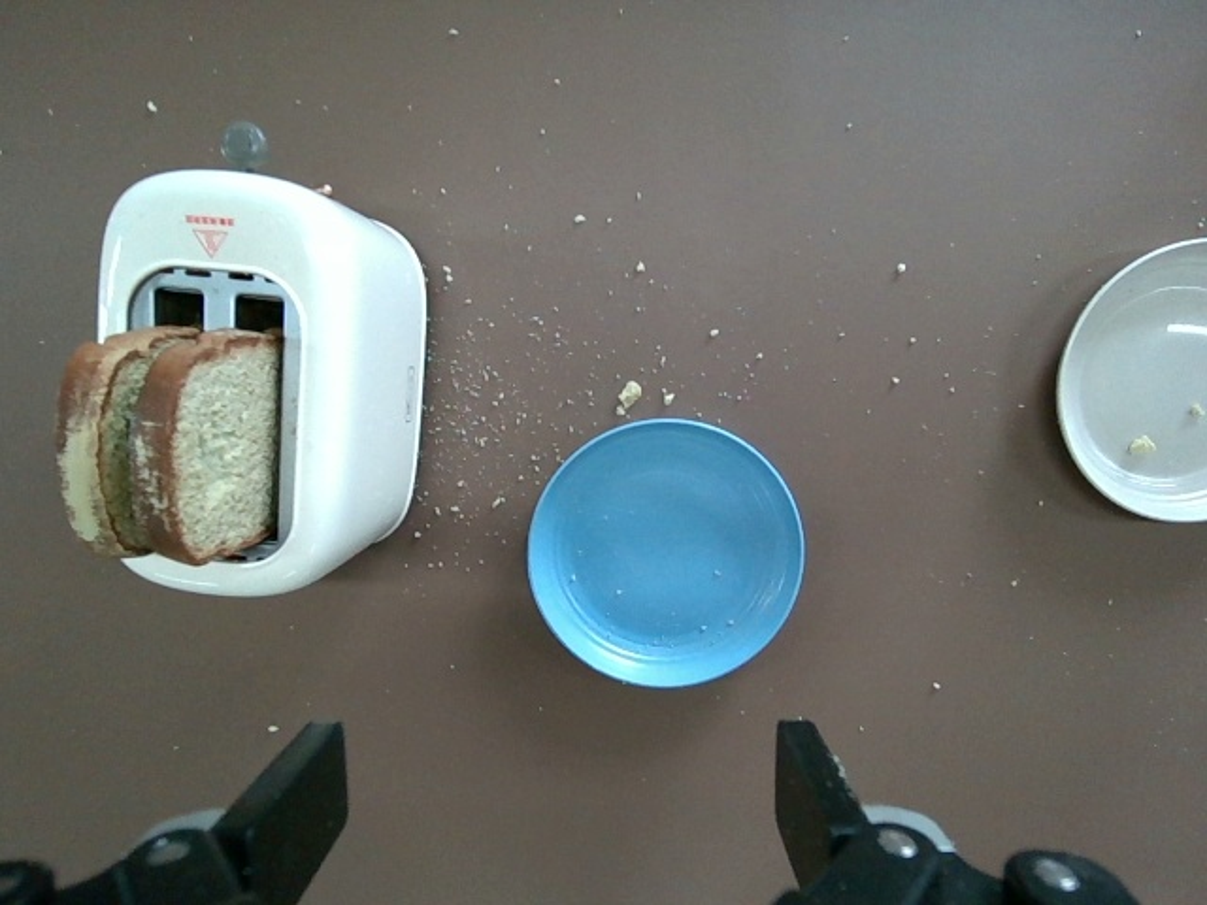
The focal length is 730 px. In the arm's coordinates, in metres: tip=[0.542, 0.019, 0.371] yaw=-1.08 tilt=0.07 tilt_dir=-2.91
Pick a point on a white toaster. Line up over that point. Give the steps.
White toaster: at (212, 249)
Going straight down, the gripper lands at: (605, 466)
Error right in the image ~ -0.189 m
Error up in the image ~ 0.137 m
Image right, in the arm's axes = (cos(yaw), sin(yaw)) = (cos(-1.08), sin(-1.08)) = (0.471, -0.882)
Image up, in the arm's axes = (-sin(yaw), cos(yaw)) = (0.882, 0.471)
Move = error right * image right + error up * image up = -0.189 * (0.471, -0.882) + 0.137 * (0.882, 0.471) = (0.032, 0.231) m
Target = tip + move = (0.542, 0.019) + (0.032, 0.231) = (0.574, 0.250) m
Distance to move = sqrt(0.032**2 + 0.231**2) = 0.233 m
Lined up to begin with (within 0.02 m)? 0.233 >= 0.02, so no
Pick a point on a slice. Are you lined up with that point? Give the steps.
Slice: at (208, 413)
Going straight down, the gripper lands at: (605, 466)
Error right in the image ~ -0.172 m
Error up in the image ~ 0.060 m
Image right, in the arm's axes = (cos(yaw), sin(yaw)) = (cos(-1.08), sin(-1.08)) = (0.471, -0.882)
Image up, in the arm's axes = (-sin(yaw), cos(yaw)) = (0.882, 0.471)
Move = error right * image right + error up * image up = -0.172 * (0.471, -0.882) + 0.060 * (0.882, 0.471) = (-0.028, 0.180) m
Target = tip + move = (0.542, 0.019) + (-0.028, 0.180) = (0.514, 0.199) m
Distance to move = sqrt((-0.028)**2 + 0.180**2) = 0.182 m
Lined up (within 0.02 m)? 0.182 >= 0.02, so no
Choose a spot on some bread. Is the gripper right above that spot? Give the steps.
Bread: at (102, 378)
Going straight down, the gripper lands at: (605, 466)
Error right in the image ~ -0.204 m
Error up in the image ~ 0.077 m
Image right, in the arm's axes = (cos(yaw), sin(yaw)) = (cos(-1.08), sin(-1.08)) = (0.471, -0.882)
Image up, in the arm's axes = (-sin(yaw), cos(yaw)) = (0.882, 0.471)
Move = error right * image right + error up * image up = -0.204 * (0.471, -0.882) + 0.077 * (0.882, 0.471) = (-0.028, 0.216) m
Target = tip + move = (0.542, 0.019) + (-0.028, 0.216) = (0.514, 0.235) m
Distance to move = sqrt((-0.028)**2 + 0.216**2) = 0.218 m
Lined up (within 0.02 m)? 0.218 >= 0.02, so no
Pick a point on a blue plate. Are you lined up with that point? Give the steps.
Blue plate: at (668, 536)
Going straight down, the gripper lands at: (605, 466)
Error right in the image ~ 0.045 m
Error up in the image ~ -0.055 m
Image right, in the arm's axes = (cos(yaw), sin(yaw)) = (cos(-1.08), sin(-1.08)) = (0.471, -0.882)
Image up, in the arm's axes = (-sin(yaw), cos(yaw)) = (0.882, 0.471)
Move = error right * image right + error up * image up = 0.045 * (0.471, -0.882) + (-0.055) * (0.882, 0.471) = (-0.027, -0.066) m
Target = tip + move = (0.542, 0.019) + (-0.027, -0.066) = (0.515, -0.047) m
Distance to move = sqrt((-0.027)**2 + (-0.066)**2) = 0.071 m
Lined up (within 0.02 m)? 0.071 >= 0.02, so no
